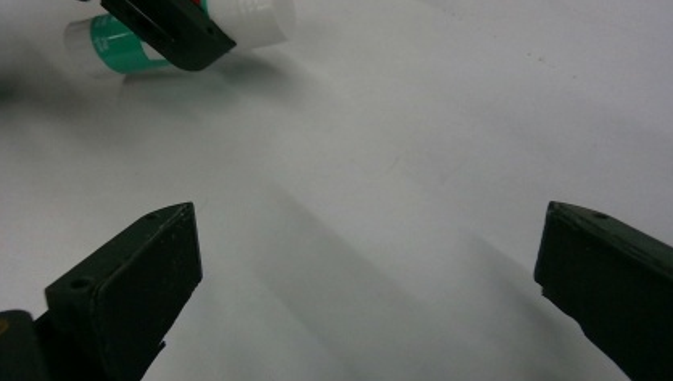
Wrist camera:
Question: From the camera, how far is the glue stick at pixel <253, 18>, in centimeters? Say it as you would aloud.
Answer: Thirteen centimetres.

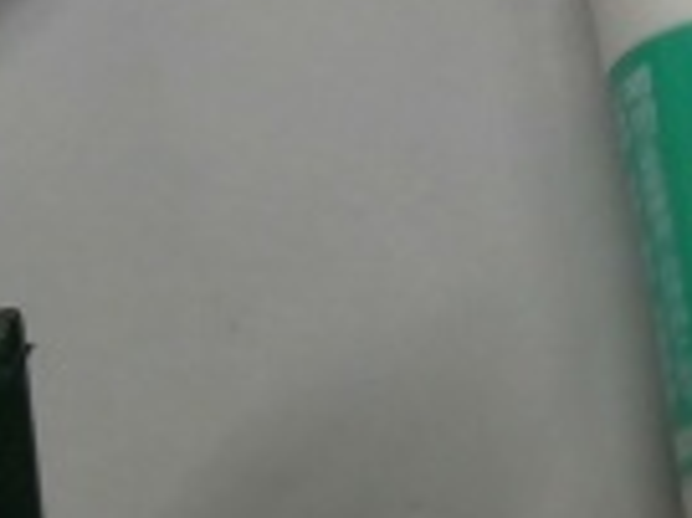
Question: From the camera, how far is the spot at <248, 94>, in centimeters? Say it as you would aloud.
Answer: Seventeen centimetres.

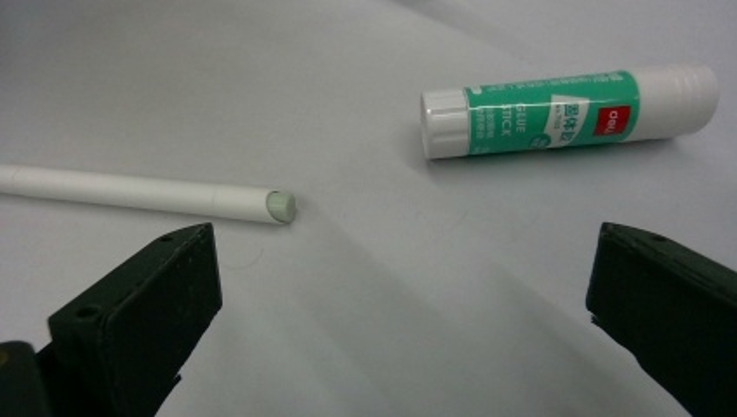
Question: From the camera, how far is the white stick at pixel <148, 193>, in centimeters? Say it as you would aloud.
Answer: Fourteen centimetres.

